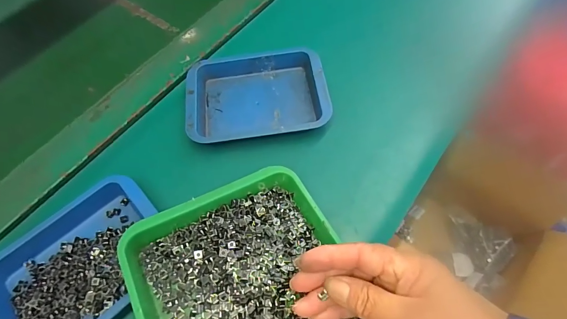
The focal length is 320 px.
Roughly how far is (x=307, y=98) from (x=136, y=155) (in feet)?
0.678

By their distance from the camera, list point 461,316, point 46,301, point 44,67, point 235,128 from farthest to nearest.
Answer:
1. point 44,67
2. point 235,128
3. point 46,301
4. point 461,316

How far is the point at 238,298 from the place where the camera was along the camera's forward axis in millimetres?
256

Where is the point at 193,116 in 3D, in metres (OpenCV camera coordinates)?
(-0.097, -0.046, 0.351)

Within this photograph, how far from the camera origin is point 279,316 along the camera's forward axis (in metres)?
0.249

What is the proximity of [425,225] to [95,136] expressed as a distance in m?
0.993

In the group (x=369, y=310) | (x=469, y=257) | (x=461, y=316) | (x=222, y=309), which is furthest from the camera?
(x=469, y=257)

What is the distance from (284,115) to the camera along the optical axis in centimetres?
37.1

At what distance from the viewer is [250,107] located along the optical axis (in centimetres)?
38.2

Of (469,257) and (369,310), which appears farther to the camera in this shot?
(469,257)

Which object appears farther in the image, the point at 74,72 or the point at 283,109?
the point at 74,72

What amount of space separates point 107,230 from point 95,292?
5.6 centimetres

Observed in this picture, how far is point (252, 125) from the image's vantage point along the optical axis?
364 millimetres

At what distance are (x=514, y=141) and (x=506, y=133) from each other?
1.35 inches

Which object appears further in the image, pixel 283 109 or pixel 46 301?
pixel 283 109

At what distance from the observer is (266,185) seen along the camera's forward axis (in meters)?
0.318

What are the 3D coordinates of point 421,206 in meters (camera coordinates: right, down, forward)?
(0.468, 0.158, 1.094)

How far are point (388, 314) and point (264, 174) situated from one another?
0.162m

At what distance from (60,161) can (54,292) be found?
0.149 m

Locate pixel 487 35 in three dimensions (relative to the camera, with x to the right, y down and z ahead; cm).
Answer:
(111.6, -67.6, 176.6)

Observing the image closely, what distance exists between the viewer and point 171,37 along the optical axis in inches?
17.75

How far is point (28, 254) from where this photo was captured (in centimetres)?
30.4

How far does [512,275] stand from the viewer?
86.0 centimetres
